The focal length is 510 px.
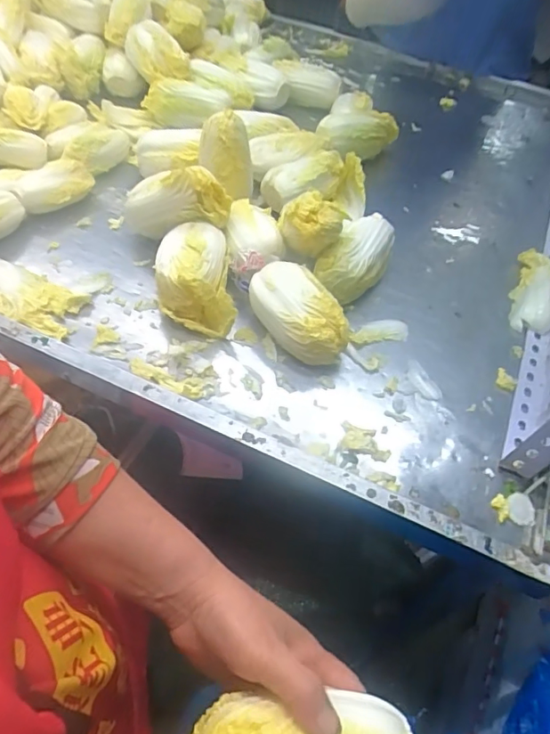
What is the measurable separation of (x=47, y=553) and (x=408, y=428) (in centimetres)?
36.6

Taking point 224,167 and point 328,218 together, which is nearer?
point 328,218

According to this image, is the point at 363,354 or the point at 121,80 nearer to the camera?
the point at 363,354

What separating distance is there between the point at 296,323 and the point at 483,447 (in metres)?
0.233

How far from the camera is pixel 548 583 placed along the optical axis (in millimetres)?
427

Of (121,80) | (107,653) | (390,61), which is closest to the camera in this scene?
(107,653)

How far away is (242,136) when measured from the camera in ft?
2.215

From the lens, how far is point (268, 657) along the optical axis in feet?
0.952

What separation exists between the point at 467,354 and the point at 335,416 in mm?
191

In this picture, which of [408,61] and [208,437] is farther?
[408,61]

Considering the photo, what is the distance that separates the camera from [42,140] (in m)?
0.717

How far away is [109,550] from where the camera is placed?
1.032ft

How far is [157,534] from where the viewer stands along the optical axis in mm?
320

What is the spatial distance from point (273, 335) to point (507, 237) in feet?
1.454

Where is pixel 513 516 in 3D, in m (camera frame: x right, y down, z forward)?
(0.225, 0.140, 0.476)

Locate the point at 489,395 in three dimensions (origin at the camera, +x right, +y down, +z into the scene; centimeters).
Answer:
(24.1, 3.2, 56.9)

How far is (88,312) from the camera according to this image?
0.596 meters

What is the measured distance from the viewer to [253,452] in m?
0.490

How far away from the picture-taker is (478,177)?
2.846ft

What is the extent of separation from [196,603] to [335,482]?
0.187 meters

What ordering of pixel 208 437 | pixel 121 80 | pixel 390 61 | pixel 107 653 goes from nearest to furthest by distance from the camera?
pixel 107 653 → pixel 208 437 → pixel 121 80 → pixel 390 61

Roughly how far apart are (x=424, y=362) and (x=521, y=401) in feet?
0.368

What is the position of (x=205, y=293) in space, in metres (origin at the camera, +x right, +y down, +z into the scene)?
(-0.077, -0.081, 0.555)
